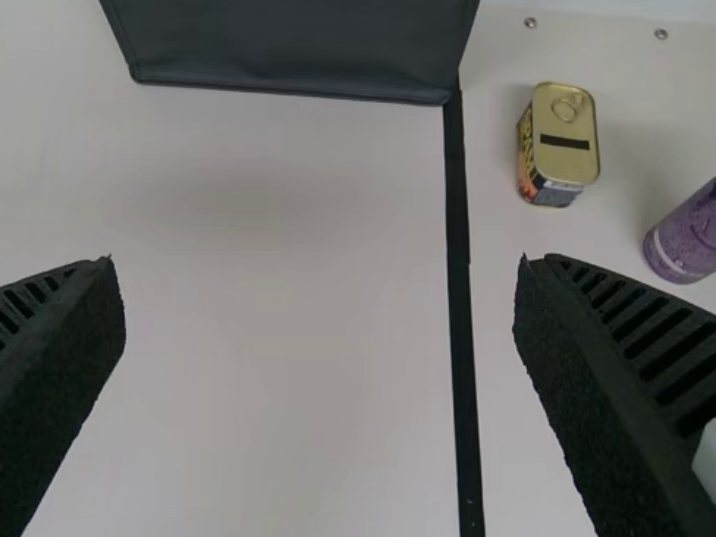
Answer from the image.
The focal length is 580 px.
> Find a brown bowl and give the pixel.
brown bowl not found
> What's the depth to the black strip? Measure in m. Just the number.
0.456
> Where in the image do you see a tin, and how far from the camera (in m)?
<567, 140>, 0.475 m
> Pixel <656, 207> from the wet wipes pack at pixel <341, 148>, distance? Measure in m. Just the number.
no wet wipes pack in view
